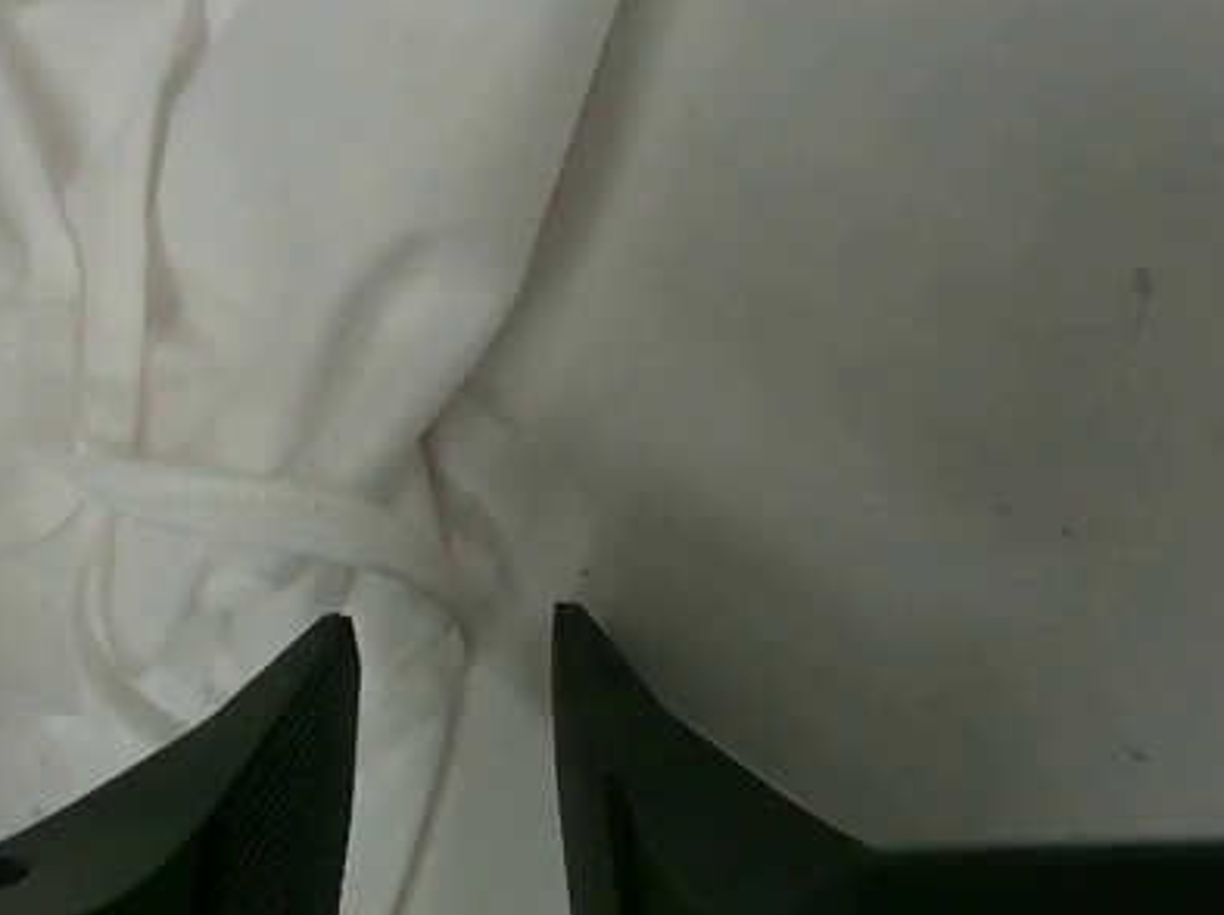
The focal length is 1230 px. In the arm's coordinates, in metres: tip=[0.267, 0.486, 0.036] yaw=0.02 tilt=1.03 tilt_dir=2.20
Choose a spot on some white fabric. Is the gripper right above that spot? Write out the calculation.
White fabric: pixel (42, 427)
Spot straight below the gripper: (522, 620)
Offset right in the picture ≈ -0.074 m
Offset up in the picture ≈ 0.024 m
Picture right, in the arm's axes = (cos(yaw), sin(yaw)) = (cos(0.02), sin(0.02)) = (1.000, 0.020)
Picture up, in the arm's axes = (-sin(yaw), cos(yaw)) = (-0.020, 1.000)
Move = offset right * picture right + offset up * picture up = -0.074 * (1.000, 0.020) + 0.024 * (-0.020, 1.000) = (-0.074, 0.023) m
New position = tip + move = (0.267, 0.486) + (-0.074, 0.023) = (0.193, 0.509) m
Length of the move = sqrt((-0.074)^2 + 0.023^2) = 0.077 m
Lined up (within 0.02 m)? 0.077 >= 0.02, so no
